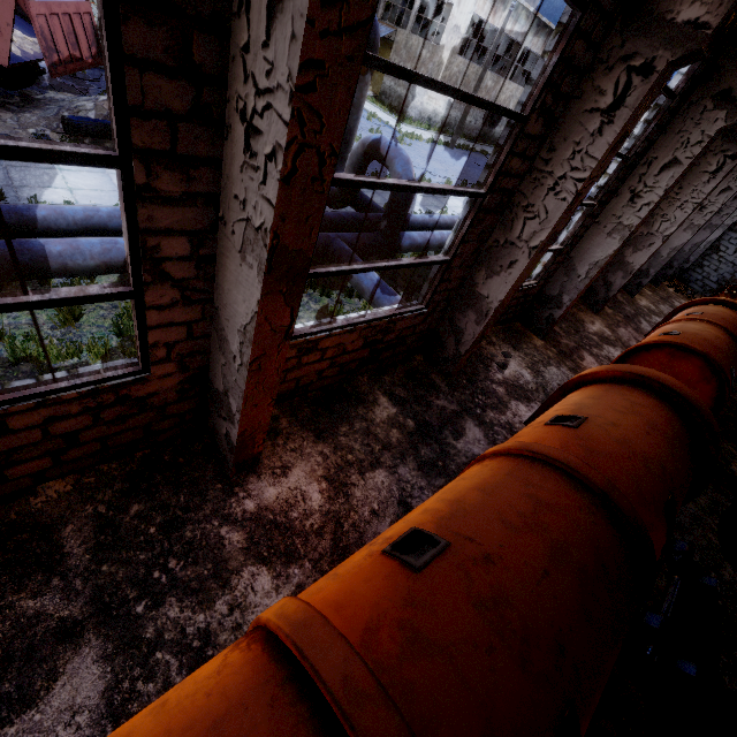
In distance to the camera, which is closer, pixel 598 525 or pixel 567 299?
pixel 598 525

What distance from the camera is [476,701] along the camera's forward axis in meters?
2.10

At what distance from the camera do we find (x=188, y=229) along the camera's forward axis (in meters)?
3.01

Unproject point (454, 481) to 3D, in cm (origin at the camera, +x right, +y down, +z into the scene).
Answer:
(95, 125, 407)

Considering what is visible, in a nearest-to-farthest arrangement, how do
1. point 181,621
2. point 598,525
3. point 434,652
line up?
point 434,652 < point 598,525 < point 181,621

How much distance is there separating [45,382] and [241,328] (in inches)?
71.9

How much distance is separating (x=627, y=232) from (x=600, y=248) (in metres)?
0.59

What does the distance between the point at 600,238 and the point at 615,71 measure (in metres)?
4.98

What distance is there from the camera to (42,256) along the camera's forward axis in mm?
5309

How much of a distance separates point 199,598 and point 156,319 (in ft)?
9.50

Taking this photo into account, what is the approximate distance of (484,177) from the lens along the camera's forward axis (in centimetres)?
530

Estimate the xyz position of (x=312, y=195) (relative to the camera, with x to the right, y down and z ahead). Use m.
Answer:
(-0.39, -1.20, 2.54)

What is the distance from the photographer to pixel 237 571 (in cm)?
414

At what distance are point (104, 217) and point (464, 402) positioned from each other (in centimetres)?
737

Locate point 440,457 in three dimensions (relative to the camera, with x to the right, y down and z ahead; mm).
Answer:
(1220, 1513, 6246)

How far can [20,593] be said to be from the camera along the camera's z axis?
339 cm

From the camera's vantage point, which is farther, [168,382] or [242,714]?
[168,382]

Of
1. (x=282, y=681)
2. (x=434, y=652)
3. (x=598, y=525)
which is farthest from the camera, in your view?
(x=598, y=525)

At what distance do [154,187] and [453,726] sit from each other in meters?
3.86

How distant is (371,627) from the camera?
2318 mm

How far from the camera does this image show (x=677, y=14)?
4004 millimetres

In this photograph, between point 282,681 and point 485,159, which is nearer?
point 282,681

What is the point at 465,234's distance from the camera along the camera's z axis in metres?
5.71
